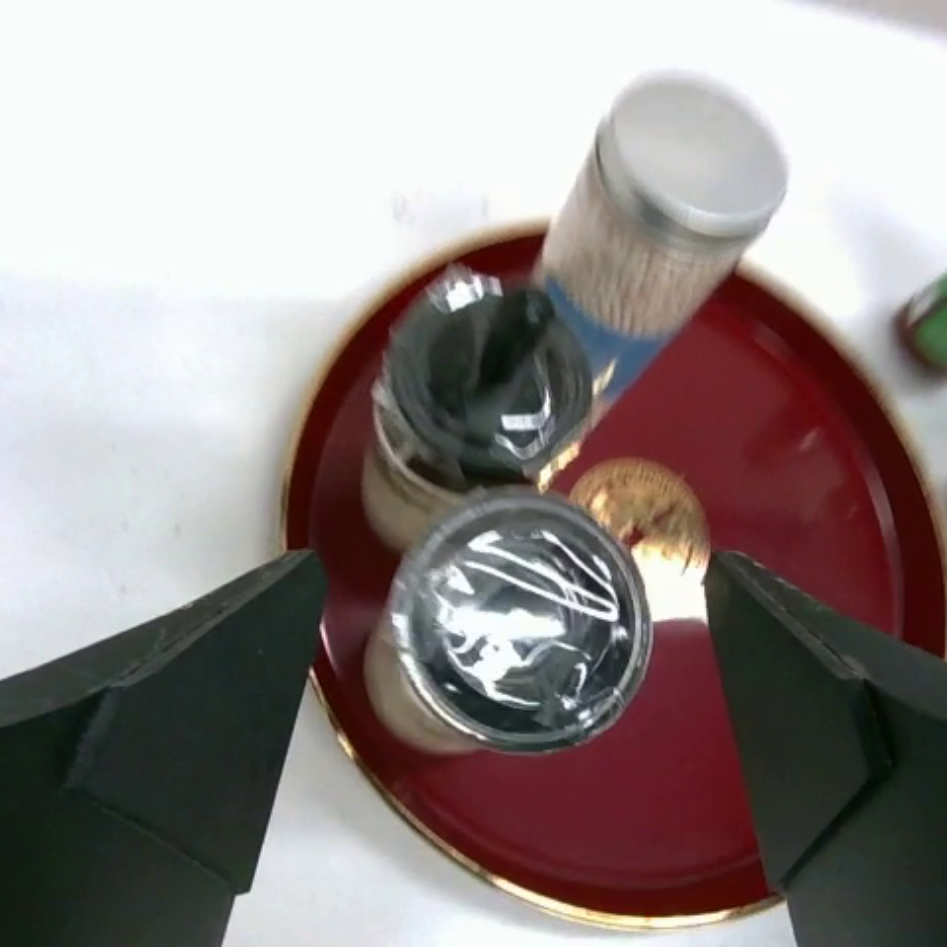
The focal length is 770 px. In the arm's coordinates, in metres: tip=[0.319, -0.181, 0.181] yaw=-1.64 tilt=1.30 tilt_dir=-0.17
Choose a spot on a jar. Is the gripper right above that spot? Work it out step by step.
Jar: at (679, 186)
Where the gripper would land: (473, 607)
Gap right in the image ≈ 0.051 m
Gap up in the image ≈ 0.119 m
Image right, in the arm's axes = (cos(yaw), sin(yaw)) = (cos(-1.64), sin(-1.64)) = (-0.069, -0.998)
Image up, in the arm's axes = (-sin(yaw), cos(yaw)) = (0.998, -0.069)
Move = gap right × image right + gap up × image up = 0.051 × (-0.069, -0.998) + 0.119 × (0.998, -0.069) = (0.115, -0.059) m
Goal = tip + move = (0.319, -0.181) + (0.115, -0.059) = (0.434, -0.240) m
Length of the move = √(0.115² + (-0.059)²) = 0.129 m
Lined up (within 0.02 m)? 0.129 ≥ 0.02, so no
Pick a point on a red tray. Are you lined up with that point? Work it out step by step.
Red tray: at (754, 419)
Where the gripper would land: (473, 607)
Gap right in the image ≈ 0.170 m
Gap up in the image ≈ 0.136 m
Image right, in the arm's axes = (cos(yaw), sin(yaw)) = (cos(-1.64), sin(-1.64)) = (-0.069, -0.998)
Image up, in the arm's axes = (-sin(yaw), cos(yaw)) = (0.998, -0.069)
Move = gap right × image right + gap up × image up = 0.170 × (-0.069, -0.998) + 0.136 × (0.998, -0.069) = (0.124, -0.179) m
Goal = tip + move = (0.319, -0.181) + (0.124, -0.179) = (0.443, -0.360) m
Length of the move = √(0.124² + (-0.179)²) = 0.218 m
Lined up (within 0.02 m)? 0.218 ≥ 0.02, so no
